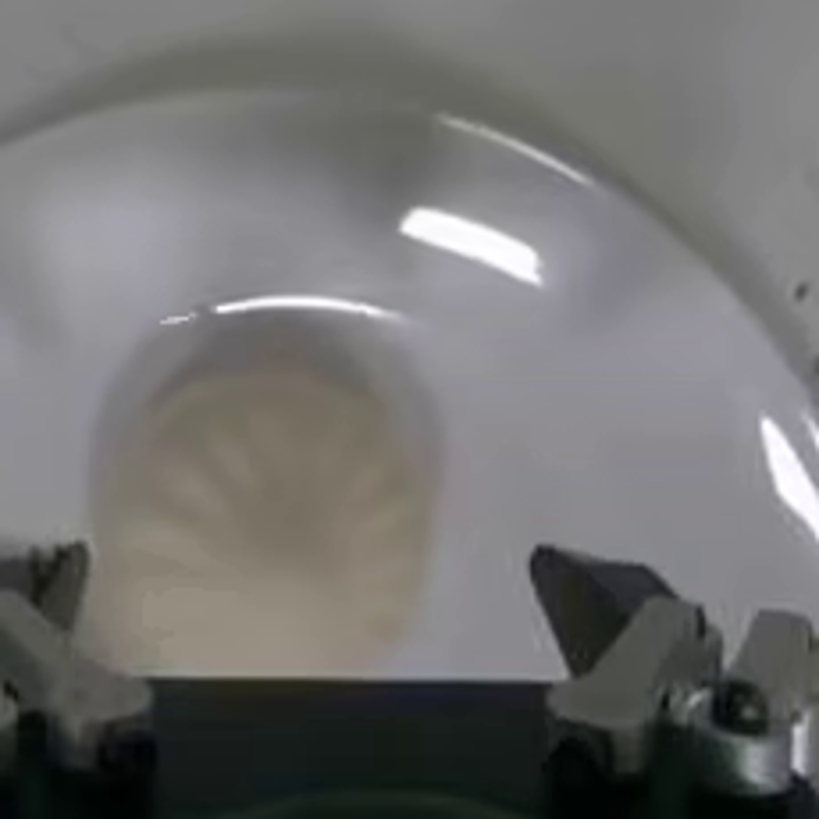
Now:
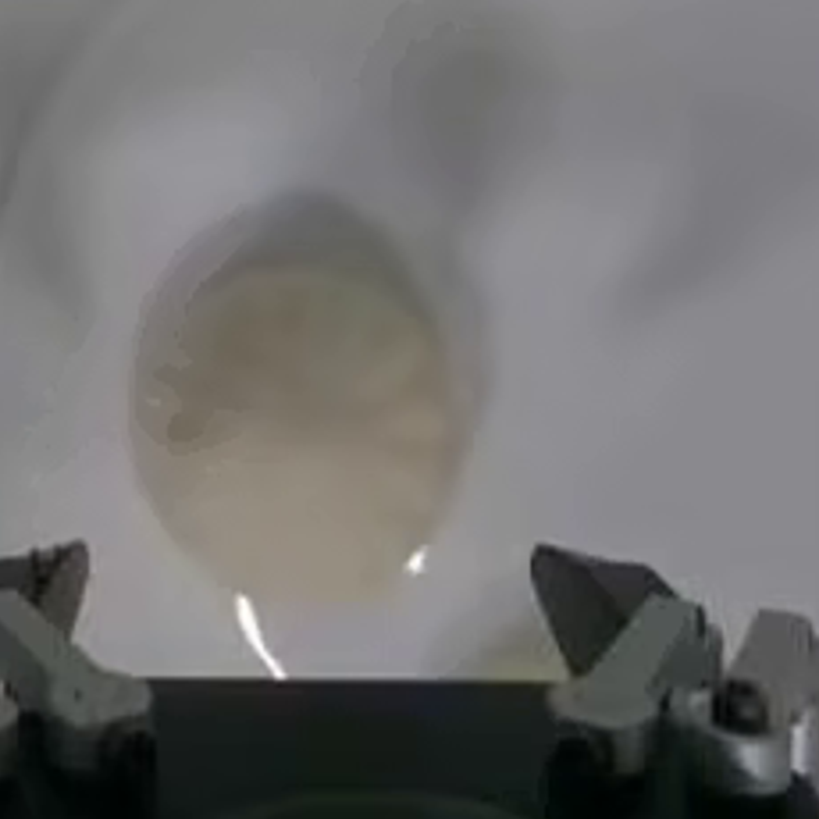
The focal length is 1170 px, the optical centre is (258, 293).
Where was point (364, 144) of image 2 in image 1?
[18, 464]
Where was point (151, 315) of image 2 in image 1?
out of view
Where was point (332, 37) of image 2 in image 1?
out of view
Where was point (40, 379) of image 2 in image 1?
out of view
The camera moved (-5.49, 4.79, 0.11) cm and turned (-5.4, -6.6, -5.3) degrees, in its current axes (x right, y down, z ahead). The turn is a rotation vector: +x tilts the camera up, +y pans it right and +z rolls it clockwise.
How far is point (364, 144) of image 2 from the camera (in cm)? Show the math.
Same point in image 1: (18, 464)
Lens distortion: small
Corrected for the turn = (18, 464) rotated by (5.4, 6.6, 5.3) degrees = (148, 335)
Parallax in x = 148 - 364 = -216 px
Pixels from centre = 148 - 258 = -110 px
Depth = (focal length * move right - pixels from centre * move ahead) / parallax = (1170 * (-5.49) - (-110) * 0.11) / (-216) = (-6423.3 - (-12.1)) / (-216) = -6411.2 / (-216) = 29.7 cm
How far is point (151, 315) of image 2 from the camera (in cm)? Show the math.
Same point in image 1: out of view, so can't triangulate
Depth by eye ≈ 29.1 cm
